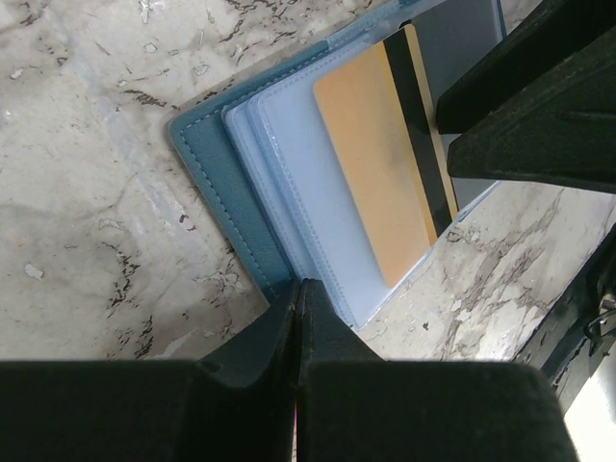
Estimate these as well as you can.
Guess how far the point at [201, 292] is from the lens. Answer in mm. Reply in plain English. Looking through the camera, the point at [201, 292] is about 134 mm away.
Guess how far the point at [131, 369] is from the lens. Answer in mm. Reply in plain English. Looking through the camera, the point at [131, 369] is about 34 mm away.
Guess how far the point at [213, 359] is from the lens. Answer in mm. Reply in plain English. Looking through the camera, the point at [213, 359] is about 80 mm away.
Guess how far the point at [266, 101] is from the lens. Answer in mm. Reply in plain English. Looking through the camera, the point at [266, 101] is about 123 mm away.
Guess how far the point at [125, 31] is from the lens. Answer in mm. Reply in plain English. Looking through the camera, the point at [125, 31] is about 107 mm away.
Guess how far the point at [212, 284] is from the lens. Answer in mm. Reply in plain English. Looking through the camera, the point at [212, 284] is about 135 mm away.
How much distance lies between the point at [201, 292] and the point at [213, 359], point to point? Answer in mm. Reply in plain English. The vector from the point at [201, 292] to the point at [213, 359] has a length of 56 mm.
